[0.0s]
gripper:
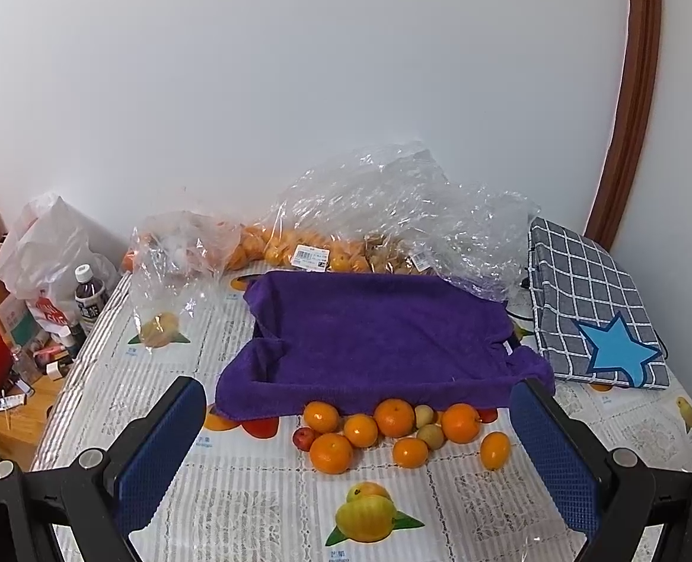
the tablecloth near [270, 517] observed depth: 0.266 metres.
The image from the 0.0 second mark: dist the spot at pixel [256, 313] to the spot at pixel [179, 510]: 0.249 metres.
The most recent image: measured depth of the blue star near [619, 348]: 0.428 metres.
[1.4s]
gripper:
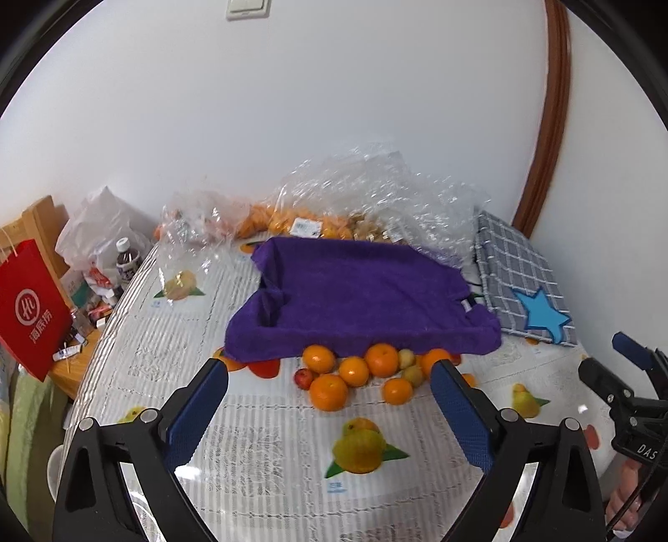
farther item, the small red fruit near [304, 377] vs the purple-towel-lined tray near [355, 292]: The purple-towel-lined tray.
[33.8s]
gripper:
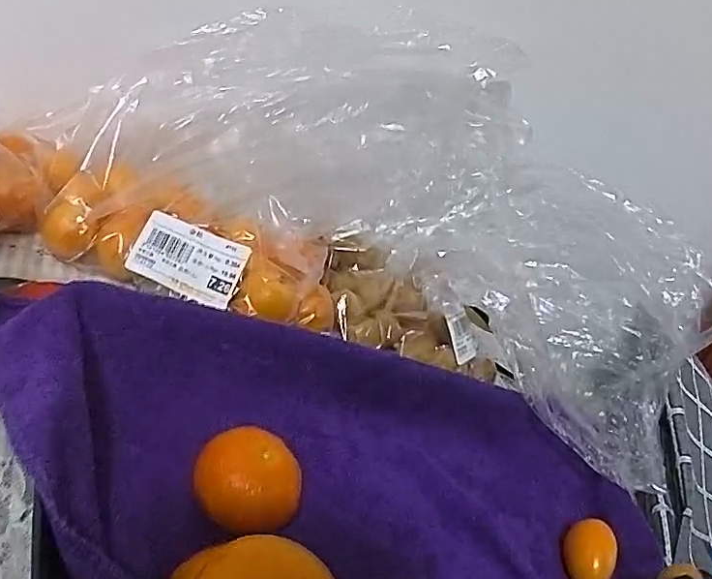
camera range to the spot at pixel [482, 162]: 0.384 metres.
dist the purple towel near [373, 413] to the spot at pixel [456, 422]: 0.054 metres.
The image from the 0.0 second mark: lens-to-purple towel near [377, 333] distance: 0.473 metres.
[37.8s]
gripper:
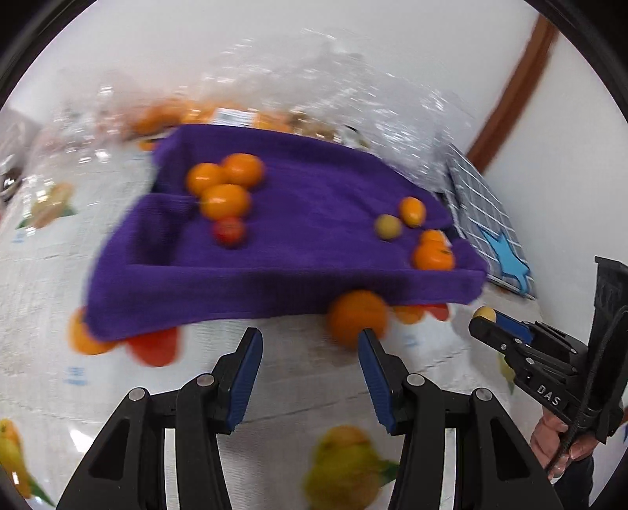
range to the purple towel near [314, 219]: 0.222 metres.
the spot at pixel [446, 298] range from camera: 0.217 metres.
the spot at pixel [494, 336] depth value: 0.142 metres.
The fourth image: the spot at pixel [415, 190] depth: 0.303 metres.
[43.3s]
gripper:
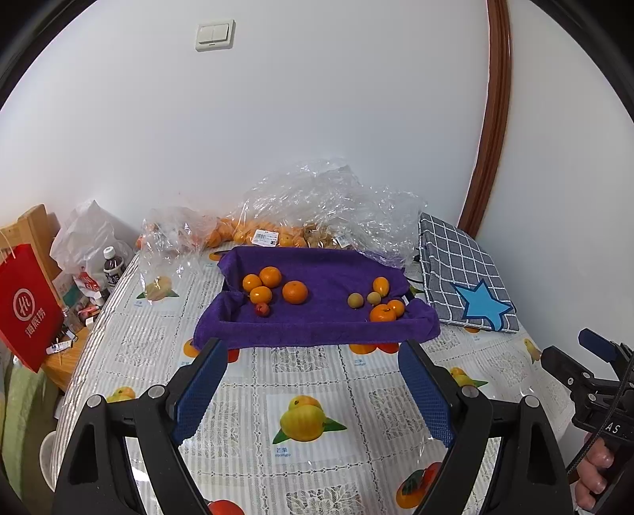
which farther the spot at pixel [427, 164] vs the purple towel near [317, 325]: The spot at pixel [427, 164].
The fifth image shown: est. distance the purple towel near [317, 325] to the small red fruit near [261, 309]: 0.092 metres.
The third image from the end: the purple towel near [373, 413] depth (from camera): 0.296 metres.
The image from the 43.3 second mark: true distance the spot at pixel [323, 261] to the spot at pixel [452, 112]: 0.581 metres.
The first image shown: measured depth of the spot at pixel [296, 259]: 0.575 metres.
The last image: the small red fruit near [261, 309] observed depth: 0.361 metres.
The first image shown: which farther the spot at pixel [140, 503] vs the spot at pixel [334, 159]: The spot at pixel [334, 159].
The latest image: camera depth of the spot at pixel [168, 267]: 0.408 metres.
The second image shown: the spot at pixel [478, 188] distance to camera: 0.575 metres.
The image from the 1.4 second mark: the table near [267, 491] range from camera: 0.174 metres.
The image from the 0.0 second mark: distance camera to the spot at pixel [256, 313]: 0.436 metres.
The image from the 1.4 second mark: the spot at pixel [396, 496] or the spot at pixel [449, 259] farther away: The spot at pixel [449, 259].
